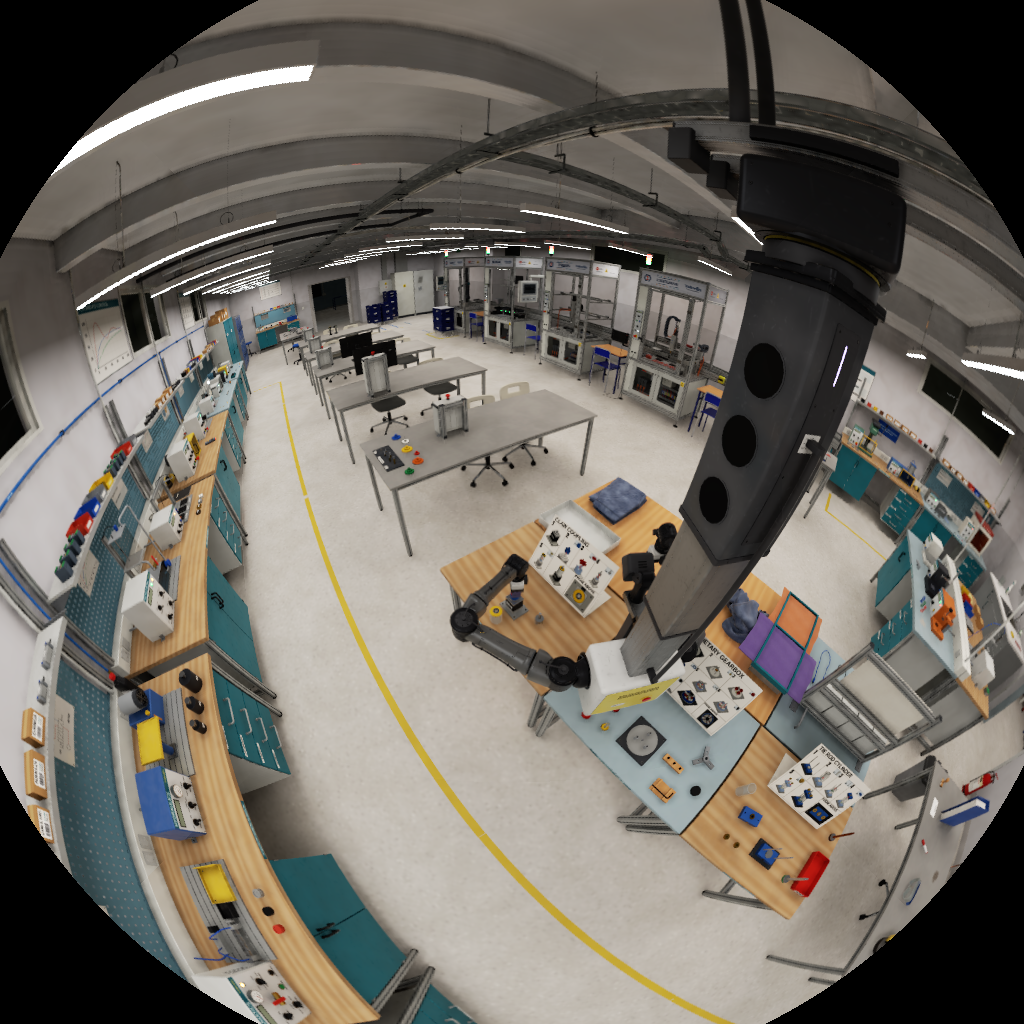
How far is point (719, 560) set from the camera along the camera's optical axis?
0.520 m

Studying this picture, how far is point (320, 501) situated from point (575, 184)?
436.4cm

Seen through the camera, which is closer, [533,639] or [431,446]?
[533,639]

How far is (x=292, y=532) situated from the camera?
2947 mm

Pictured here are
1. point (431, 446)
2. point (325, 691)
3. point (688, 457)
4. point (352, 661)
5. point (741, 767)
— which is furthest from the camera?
point (688, 457)

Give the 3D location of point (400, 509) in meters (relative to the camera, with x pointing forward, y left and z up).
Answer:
(2.465, 0.827, 0.019)

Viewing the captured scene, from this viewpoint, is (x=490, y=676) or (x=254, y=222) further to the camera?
(x=490, y=676)

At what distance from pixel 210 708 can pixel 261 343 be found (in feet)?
44.453

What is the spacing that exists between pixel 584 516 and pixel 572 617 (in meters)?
0.711

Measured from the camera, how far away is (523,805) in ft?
4.699

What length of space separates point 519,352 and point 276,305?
10.220 metres

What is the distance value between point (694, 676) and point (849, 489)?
524.7 cm

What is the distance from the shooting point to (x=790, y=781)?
0.756 m

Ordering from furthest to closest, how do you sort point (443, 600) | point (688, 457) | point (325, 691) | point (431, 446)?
point (688, 457), point (431, 446), point (443, 600), point (325, 691)

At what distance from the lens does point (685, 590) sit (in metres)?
0.636

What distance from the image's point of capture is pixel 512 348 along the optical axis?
289.67 inches

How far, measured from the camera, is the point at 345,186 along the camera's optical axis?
7.476 ft

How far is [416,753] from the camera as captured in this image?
5.374 ft

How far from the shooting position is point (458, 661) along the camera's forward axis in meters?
2.134

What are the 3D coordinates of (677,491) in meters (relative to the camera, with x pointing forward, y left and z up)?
(3.625, -1.892, 0.234)

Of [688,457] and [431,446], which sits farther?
[688,457]

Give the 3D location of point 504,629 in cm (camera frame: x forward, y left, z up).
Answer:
(147.7, 3.3, -52.5)

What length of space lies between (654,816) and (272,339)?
49.066 feet
